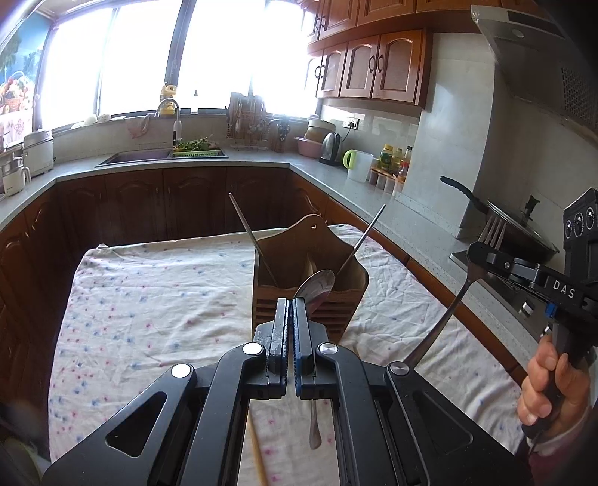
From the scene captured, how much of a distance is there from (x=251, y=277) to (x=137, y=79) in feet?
6.25

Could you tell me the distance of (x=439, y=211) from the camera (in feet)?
2.56

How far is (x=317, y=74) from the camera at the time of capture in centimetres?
133.9

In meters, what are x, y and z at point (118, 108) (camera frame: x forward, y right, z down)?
(1.224, -1.359, -1.097)

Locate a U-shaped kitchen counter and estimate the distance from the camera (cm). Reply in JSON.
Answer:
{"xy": [262, 161], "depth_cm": 124.1}

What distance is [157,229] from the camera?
118.6cm

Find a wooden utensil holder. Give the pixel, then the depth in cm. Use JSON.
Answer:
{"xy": [291, 252], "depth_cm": 31.8}

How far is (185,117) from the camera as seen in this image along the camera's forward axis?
1353 millimetres

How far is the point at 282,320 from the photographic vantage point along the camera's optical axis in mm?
100

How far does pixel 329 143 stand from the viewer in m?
1.39

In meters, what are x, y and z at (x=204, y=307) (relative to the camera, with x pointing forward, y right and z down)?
(0.364, -0.141, 0.105)

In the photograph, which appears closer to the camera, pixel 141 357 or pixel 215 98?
pixel 141 357

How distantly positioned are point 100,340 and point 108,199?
1.07m

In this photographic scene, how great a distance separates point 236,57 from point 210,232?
1450 millimetres

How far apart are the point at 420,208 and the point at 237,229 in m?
1.03

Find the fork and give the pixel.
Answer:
[458, 295]

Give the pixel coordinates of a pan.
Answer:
(516, 228)

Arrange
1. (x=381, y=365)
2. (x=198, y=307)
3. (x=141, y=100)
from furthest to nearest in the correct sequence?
(x=141, y=100), (x=198, y=307), (x=381, y=365)

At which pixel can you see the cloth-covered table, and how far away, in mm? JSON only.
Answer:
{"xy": [150, 299], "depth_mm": 351}

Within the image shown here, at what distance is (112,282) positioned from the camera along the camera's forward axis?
0.36 metres

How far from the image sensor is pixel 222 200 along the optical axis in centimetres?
126.1

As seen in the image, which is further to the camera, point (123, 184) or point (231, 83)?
point (231, 83)
